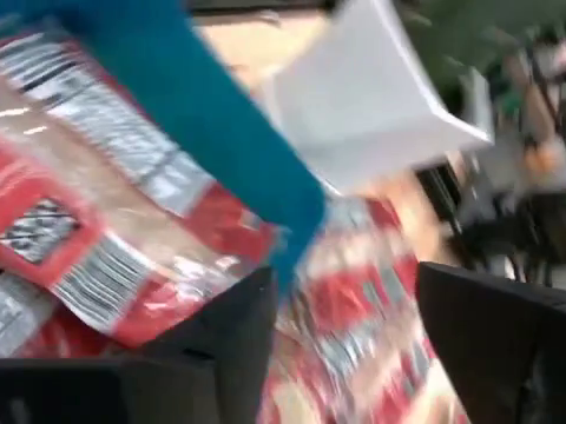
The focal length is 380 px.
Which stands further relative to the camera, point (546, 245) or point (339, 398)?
point (546, 245)

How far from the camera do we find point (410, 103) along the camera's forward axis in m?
0.23

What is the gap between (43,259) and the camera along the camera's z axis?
0.16 meters

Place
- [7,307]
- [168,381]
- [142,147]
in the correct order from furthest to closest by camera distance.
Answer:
1. [142,147]
2. [7,307]
3. [168,381]

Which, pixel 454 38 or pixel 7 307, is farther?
pixel 454 38

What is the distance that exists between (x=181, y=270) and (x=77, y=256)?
0.04 m

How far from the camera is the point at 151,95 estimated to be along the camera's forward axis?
0.761ft

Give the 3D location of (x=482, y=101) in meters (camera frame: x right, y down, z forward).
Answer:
(0.145, -0.080, 0.267)

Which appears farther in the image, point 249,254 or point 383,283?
point 383,283

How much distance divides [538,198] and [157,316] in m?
0.45

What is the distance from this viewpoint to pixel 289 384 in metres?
0.24

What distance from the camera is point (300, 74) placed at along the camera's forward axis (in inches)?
10.82

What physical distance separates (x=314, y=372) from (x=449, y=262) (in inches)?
11.23

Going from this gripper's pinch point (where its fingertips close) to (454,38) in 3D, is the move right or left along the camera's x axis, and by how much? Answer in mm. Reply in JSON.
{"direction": "right", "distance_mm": 91}

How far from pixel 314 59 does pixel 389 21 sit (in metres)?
0.06

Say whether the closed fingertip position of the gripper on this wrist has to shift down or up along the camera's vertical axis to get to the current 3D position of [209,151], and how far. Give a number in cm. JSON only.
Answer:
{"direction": "up", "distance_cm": 5.8}

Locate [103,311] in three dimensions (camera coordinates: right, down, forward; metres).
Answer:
(-0.075, 0.042, 0.164)

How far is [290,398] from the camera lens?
234 millimetres

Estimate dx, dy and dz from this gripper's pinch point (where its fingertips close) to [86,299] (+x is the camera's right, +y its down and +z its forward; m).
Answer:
(-0.098, 0.016, 0.054)

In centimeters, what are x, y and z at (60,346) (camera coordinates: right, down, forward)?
(-9.1, 5.6, 16.2)

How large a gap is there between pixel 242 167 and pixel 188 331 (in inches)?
6.89

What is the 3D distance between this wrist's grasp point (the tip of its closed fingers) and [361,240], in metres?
0.23

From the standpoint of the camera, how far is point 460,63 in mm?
246

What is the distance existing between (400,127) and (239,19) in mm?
195

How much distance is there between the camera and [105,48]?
230mm

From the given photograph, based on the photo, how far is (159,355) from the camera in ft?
0.20

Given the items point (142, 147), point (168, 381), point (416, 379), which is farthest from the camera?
point (416, 379)
